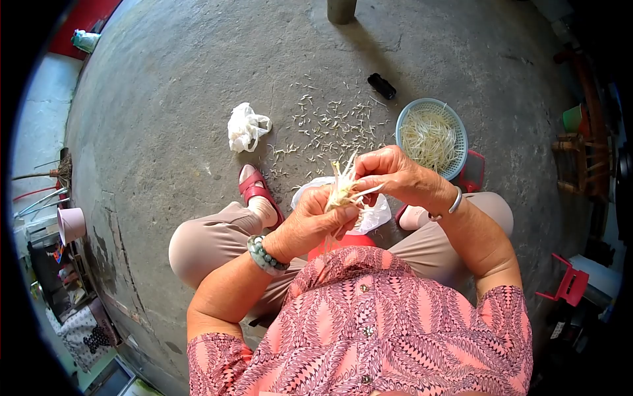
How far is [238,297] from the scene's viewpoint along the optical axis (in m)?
0.245

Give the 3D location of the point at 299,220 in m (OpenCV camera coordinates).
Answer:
(-0.028, 0.032, 0.240)

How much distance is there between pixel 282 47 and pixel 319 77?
0.724ft

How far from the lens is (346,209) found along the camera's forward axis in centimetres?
24.3

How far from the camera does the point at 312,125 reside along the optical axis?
694 millimetres

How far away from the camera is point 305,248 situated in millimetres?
240

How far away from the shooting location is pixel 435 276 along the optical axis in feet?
1.182

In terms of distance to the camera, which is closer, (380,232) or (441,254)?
(441,254)

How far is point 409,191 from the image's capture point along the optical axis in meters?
0.228

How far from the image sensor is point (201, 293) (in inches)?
9.43

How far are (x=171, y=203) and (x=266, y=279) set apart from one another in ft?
2.626

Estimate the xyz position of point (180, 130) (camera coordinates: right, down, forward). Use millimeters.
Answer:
(-649, -289, 718)

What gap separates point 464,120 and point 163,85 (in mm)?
1486

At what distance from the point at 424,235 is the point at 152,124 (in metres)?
1.247

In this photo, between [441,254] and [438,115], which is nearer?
[441,254]

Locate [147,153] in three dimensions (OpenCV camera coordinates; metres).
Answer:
(-0.928, -0.213, 0.750)

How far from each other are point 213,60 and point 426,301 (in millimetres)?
1084

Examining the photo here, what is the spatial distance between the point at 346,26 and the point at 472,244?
89.6cm

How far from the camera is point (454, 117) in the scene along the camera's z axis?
0.581m

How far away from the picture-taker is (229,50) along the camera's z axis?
666 millimetres
